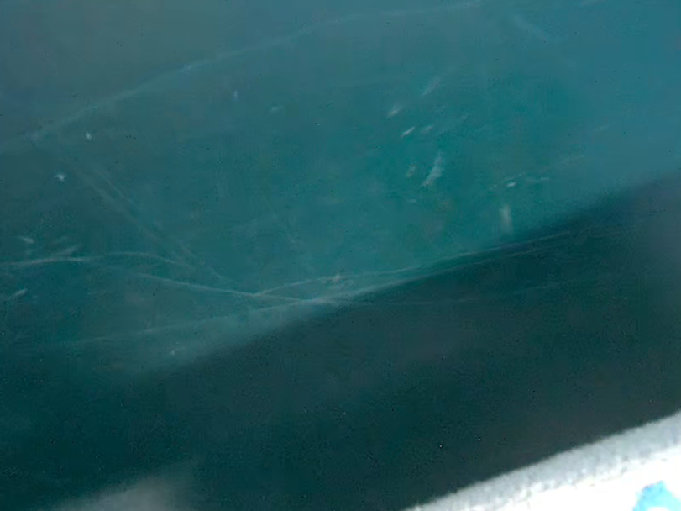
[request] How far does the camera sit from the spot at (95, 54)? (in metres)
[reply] 0.107
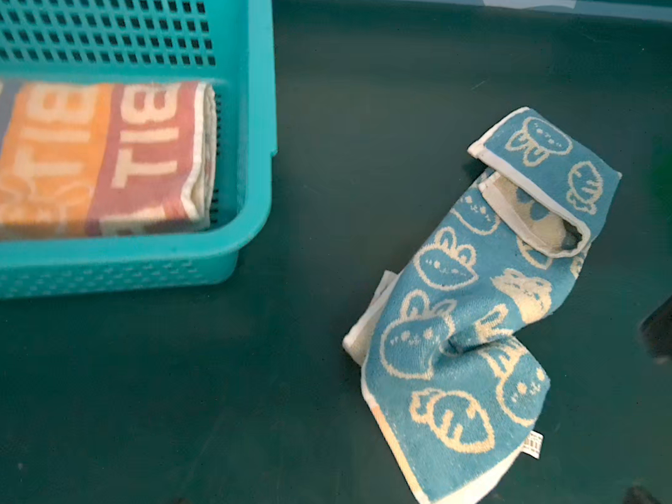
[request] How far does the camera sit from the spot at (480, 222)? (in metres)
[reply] 0.326
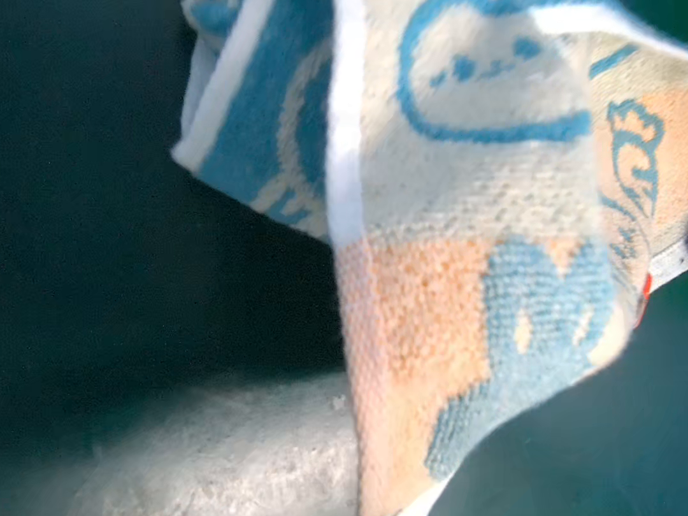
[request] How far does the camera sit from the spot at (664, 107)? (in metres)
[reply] 0.178
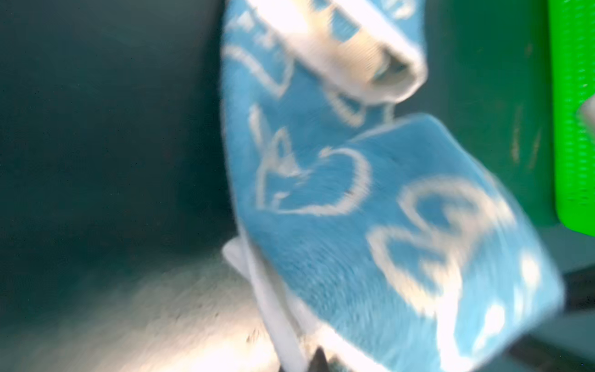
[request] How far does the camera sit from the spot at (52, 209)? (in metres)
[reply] 0.117
